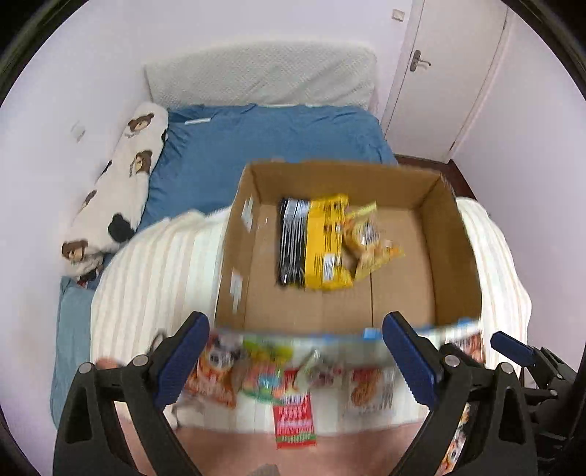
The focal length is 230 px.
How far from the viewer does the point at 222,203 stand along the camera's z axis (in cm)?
85.7

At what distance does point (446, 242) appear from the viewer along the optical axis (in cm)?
30.9

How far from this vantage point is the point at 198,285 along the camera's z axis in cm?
33.4

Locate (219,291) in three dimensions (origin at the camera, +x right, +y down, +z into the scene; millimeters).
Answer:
(-86, 48, 243)

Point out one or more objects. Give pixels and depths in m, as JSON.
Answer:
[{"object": "blue sheet", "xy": [264, 139], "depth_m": 1.054}, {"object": "black-and-yellow snack pack", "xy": [315, 242], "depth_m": 0.342}, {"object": "orange bag", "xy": [214, 374], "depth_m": 0.267}, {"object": "striped cream blanket", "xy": [154, 271], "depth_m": 0.340}, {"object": "smaller orange-yellow bag", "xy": [374, 238], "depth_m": 0.340}, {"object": "bear-print pillow", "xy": [121, 183], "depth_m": 0.769}]

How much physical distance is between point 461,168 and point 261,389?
7.722 feet

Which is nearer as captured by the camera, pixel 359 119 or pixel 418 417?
pixel 418 417

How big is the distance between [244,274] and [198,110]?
1354mm

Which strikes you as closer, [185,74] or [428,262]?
[428,262]

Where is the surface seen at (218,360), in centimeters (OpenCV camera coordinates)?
(-10.8, 15.6, 27.3)

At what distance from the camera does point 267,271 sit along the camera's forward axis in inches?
14.20

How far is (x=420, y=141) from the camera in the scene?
162.5 centimetres

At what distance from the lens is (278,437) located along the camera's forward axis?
0.24 metres

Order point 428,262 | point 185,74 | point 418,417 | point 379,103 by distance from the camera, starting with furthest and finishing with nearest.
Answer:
point 379,103, point 185,74, point 428,262, point 418,417

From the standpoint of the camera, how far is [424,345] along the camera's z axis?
77 mm

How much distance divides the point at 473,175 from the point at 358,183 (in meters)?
1.98

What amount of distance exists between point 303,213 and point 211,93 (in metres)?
1.34

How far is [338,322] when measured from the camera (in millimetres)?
323
